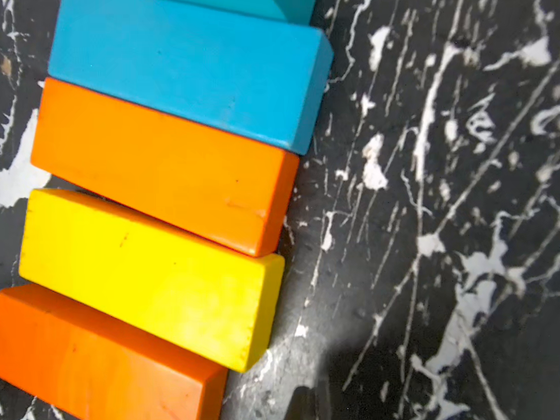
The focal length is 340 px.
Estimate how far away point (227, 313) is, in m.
0.096
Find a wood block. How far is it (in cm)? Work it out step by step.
Position in the image: (199, 294)
Endpoints: (132, 324), (163, 223)
Apparent size = sqrt((163 - 132)**2 + (324 - 223)**2) = 106 px
Physical size ~ 3.1 cm
Distance from the camera = focal length * physical size / apparent size = 340 * 3.1 / 106 = 9.9 cm
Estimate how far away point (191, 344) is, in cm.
9.9
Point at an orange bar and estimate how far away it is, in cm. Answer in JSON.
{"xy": [138, 387], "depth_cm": 10.2}
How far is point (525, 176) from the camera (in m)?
0.087
